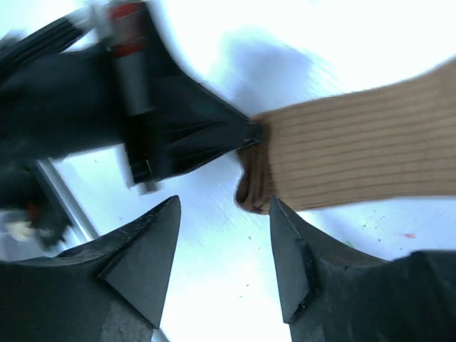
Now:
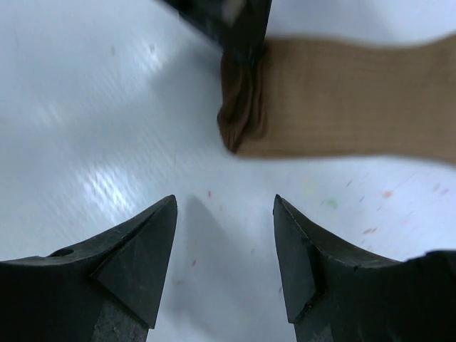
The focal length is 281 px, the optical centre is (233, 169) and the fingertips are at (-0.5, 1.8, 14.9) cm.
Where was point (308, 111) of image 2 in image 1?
[308, 169]
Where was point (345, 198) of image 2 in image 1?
[362, 240]
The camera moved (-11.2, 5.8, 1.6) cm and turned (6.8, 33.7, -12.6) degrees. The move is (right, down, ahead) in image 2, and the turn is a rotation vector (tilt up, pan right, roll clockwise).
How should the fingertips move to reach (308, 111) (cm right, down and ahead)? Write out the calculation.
In image 1: (308, 169)
Lens distortion: small
With the camera's turn undone = (308, 169) rotated by (-6.8, -33.7, 12.6) degrees = (133, 201)
Shift in x = 133 - 308 = -175 px
Pixels from centre = 133 - 233 = -100 px
Depth = (focal length * move right - pixels from centre * move ahead) / shift = (281 * (-11.2) - (-100) * 1.6) / (-175) = (-3147.2 - (-160)) / (-175) = -2987.2 / (-175) = 17.1 cm
Right of the camera = (x - centre x) * depth / focal length = (308 - 233) * 17.1 / 281 = 4.6 cm
Down from the camera = (y - centre y) * depth / focal length = (111 - 169) * 17.1 / 281 = -3.5 cm
Offset = (right, down, depth) - fingertips = (4.6, -3.5, 17.1) - (-0.5, 1.8, 14.9) = (5.1, -5.3, 2.2) cm
Is that point where the fingertips would close? no
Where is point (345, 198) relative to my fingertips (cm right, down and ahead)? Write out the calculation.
In image 1: (362, 240)
Lens distortion: small
With the camera's turn undone = (362, 240) rotated by (-6.8, -33.7, 12.6) degrees = (169, 279)
Shift in x = 169 - 345 = -176 px
Pixels from centre = 169 - 233 = -64 px
Depth = (focal length * move right - pixels from centre * move ahead) / shift = (281 * (-11.2) - (-64) * 1.6) / (-176) = (-3147.2 - (-102.4)) / (-176) = -3044.8 / (-176) = 17.3 cm
Right of the camera = (x - centre x) * depth / focal length = (345 - 233) * 17.3 / 281 = 6.9 cm
Down from the camera = (y - centre y) * depth / focal length = (198 - 169) * 17.3 / 281 = 1.8 cm
Offset = (right, down, depth) - fingertips = (6.9, 1.8, 17.3) - (-0.5, 1.8, 14.9) = (7.4, 0.0, 2.4) cm
Is that point where the fingertips would close? no
